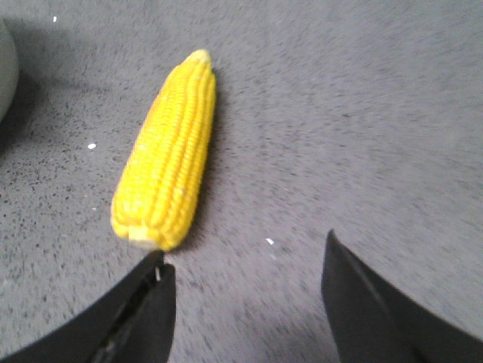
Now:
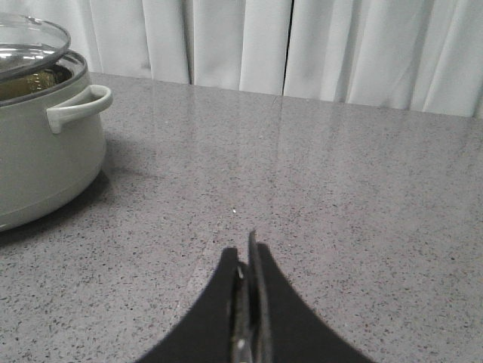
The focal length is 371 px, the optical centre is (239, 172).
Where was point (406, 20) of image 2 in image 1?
out of view
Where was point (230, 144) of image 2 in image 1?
[200, 21]
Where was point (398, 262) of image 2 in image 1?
[434, 205]
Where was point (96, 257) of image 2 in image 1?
[24, 234]
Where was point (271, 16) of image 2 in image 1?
out of view
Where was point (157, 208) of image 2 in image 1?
[103, 144]
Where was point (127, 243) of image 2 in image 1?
[66, 207]
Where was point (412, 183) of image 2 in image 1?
[453, 67]
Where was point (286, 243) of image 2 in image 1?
[282, 186]
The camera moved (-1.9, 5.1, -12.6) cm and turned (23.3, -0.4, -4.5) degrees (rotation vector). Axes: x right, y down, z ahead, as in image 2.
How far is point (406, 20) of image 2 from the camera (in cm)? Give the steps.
In image 1: out of view, so can't triangulate
Depth ≈ 64.0 cm
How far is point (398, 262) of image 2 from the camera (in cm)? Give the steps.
In image 1: (434, 205)
Lens distortion: small
Without the rotation = (434, 205) rotated by (-23.3, 0.4, 4.5) degrees = (455, 392)
Disparity in y = 392 - 262 = 130 px
Pixels from centre = 392 - 172 = 220 px
Depth = (focal length * move down - pixels from centre * move ahead) / disparity = (371 * 5.1 - 220 * (-12.6)) / 130 = (1892.1 - (-2772)) / 130 = 4664.1 / 130 = 35.9 cm
